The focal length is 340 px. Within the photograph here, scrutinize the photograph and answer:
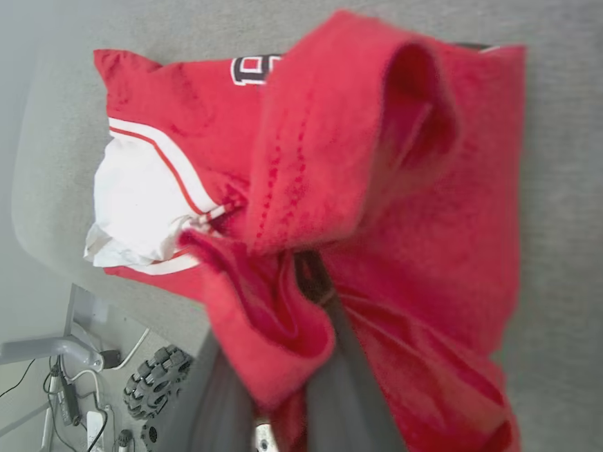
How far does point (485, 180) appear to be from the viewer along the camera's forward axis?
0.437ft

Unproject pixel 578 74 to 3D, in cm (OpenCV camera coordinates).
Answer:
(10.5, -5.7, 13.0)

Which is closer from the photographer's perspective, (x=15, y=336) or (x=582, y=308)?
(x=582, y=308)

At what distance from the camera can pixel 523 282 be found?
0.14 meters

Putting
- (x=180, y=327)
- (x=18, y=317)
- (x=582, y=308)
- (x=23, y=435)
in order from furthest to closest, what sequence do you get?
(x=23, y=435) → (x=18, y=317) → (x=180, y=327) → (x=582, y=308)

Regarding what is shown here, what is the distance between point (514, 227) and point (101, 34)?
0.44m

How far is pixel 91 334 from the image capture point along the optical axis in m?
0.96

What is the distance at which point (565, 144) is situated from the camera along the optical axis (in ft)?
0.43

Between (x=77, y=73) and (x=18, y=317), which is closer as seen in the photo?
(x=77, y=73)

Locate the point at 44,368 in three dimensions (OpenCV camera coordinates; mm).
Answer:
(-860, 481, 1061)

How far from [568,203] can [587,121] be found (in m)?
0.03

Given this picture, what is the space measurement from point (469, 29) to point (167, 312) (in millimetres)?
268

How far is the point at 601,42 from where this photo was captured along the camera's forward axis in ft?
0.41

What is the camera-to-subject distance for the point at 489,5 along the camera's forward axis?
5.80 inches

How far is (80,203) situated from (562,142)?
413 millimetres

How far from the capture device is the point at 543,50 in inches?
5.34

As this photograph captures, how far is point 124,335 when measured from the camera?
875 mm

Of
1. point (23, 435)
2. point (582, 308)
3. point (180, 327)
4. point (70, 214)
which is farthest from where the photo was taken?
point (23, 435)

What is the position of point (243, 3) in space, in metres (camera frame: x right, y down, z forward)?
(-0.042, -0.160, 0.233)

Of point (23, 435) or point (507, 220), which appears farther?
point (23, 435)

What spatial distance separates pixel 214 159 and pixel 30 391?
4.547 ft

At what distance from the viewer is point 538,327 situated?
0.14 meters

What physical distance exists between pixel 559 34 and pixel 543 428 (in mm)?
154
